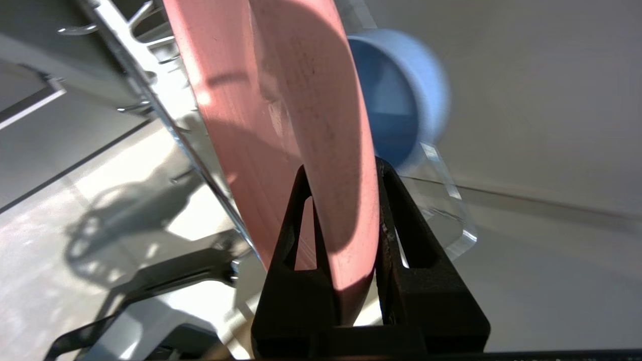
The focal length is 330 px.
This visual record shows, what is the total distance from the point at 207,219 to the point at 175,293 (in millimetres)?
254

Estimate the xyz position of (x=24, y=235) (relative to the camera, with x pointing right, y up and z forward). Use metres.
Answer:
(-0.674, -0.126, 0.734)

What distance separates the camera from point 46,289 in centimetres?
75.8

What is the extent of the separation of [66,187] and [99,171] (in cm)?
7.8

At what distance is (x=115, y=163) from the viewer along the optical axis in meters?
0.748

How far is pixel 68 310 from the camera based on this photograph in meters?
0.773

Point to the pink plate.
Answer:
(281,115)

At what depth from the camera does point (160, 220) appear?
0.784 meters

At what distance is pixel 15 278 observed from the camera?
742 millimetres

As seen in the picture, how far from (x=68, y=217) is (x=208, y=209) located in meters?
0.311

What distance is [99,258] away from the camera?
0.772 m

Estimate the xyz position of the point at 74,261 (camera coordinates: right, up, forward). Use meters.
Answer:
(-0.582, -0.192, 0.762)

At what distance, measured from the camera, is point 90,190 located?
74.6 cm

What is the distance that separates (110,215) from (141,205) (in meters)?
0.075

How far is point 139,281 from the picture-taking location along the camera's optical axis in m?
0.789
